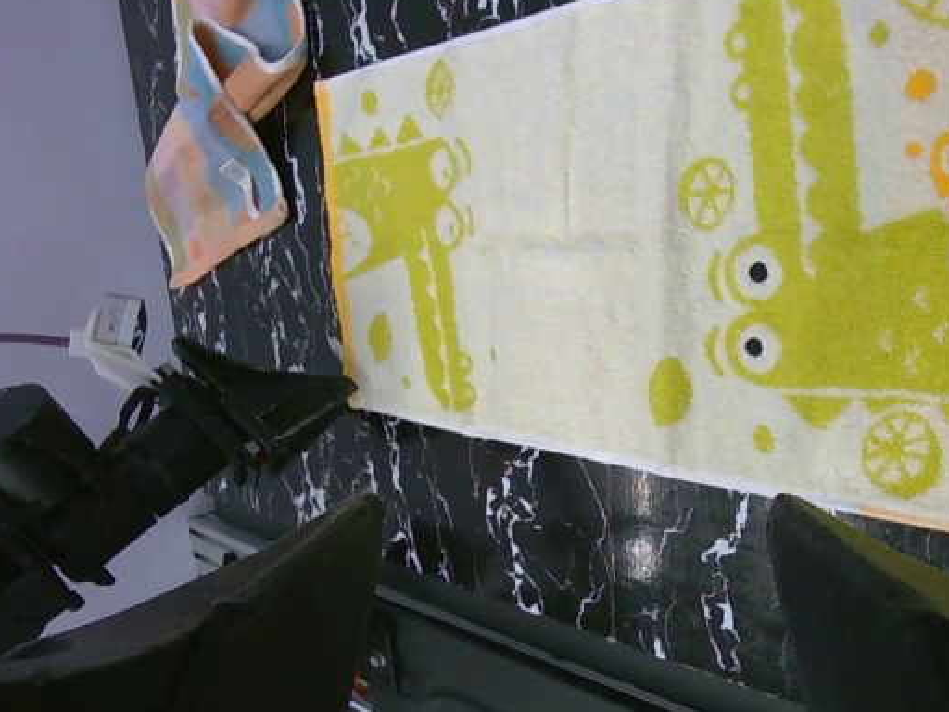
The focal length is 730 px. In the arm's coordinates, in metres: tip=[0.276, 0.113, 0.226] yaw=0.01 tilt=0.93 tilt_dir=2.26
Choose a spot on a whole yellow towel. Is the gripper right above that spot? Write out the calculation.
Whole yellow towel: at (723, 275)
Going straight down, the gripper lands at: (898, 379)
Gap right in the picture ≈ -0.085 m
Gap up in the picture ≈ 0.043 m
Picture right, in the arm's axes = (cos(yaw), sin(yaw)) = (cos(0.01), sin(0.01)) = (1.000, 0.010)
Picture up, in the arm's axes = (-sin(yaw), cos(yaw)) = (-0.010, 1.000)
Move = gap right × picture right + gap up × picture up = -0.085 × (1.000, 0.010) + 0.043 × (-0.010, 1.000) = (-0.085, 0.042) m
Target = tip + move = (0.276, 0.113) + (-0.085, 0.042) = (0.191, 0.155) m
Distance to move = √((-0.085)² + 0.042²) = 0.095 m
Lined up (within 0.02 m)? 0.095 ≥ 0.02, so no
